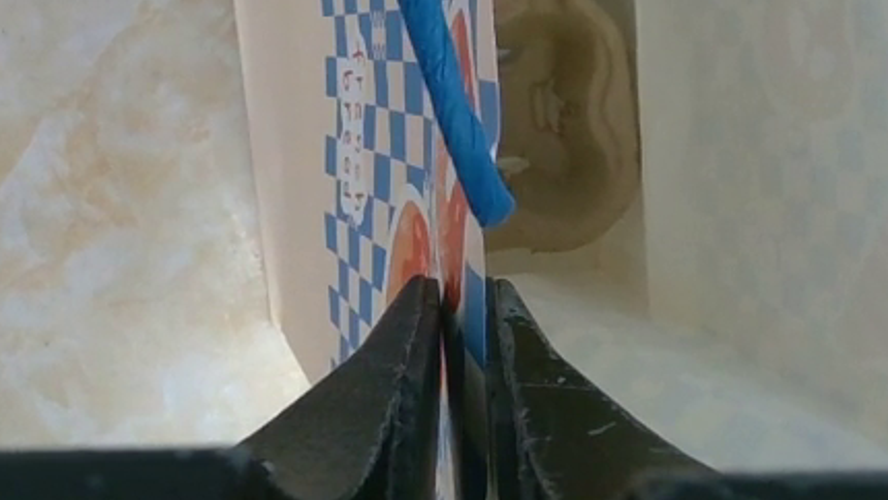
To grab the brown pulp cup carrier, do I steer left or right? right
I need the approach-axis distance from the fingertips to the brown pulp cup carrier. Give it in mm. 158
